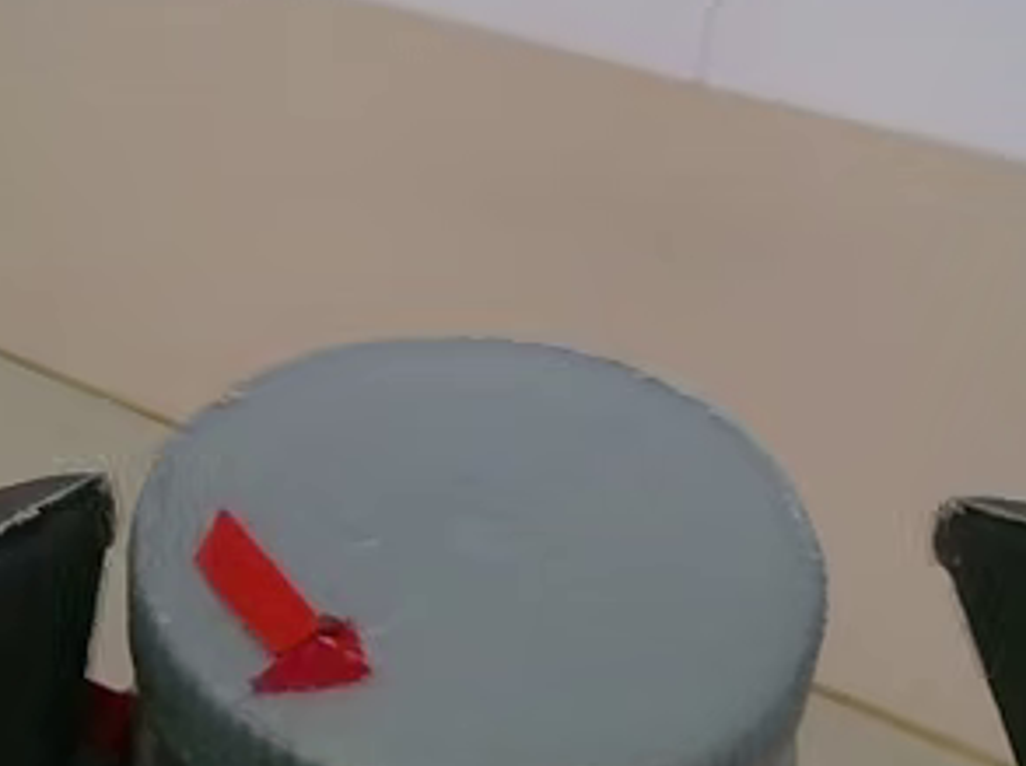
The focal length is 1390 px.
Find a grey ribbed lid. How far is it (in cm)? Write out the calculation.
Pixel: (572, 564)
Opposite edges: (134, 612), (824, 612)
Apparent size = 824 - 134 = 690 px
Actual size: about 4.3 cm
Depth = focal length * actual size / apparent size = 1390 * 4.3 / 690 = 8.7 cm
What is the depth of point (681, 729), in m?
0.078
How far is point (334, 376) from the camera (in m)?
0.093
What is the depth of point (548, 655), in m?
0.078
